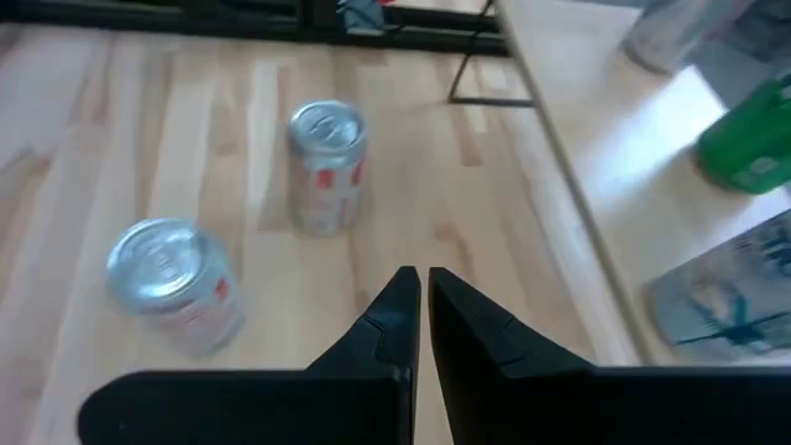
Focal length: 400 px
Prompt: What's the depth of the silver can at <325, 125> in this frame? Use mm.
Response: Its depth is about 302 millimeters.

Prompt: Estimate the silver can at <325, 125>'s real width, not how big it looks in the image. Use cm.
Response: Somewhere near 5.5 centimeters.

